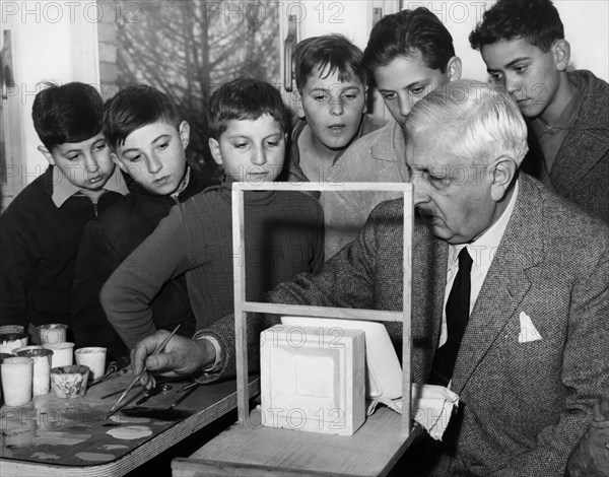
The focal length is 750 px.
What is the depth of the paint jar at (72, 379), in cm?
209.2
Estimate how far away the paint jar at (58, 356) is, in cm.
230.1
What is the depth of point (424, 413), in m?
1.815
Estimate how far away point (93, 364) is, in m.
2.305
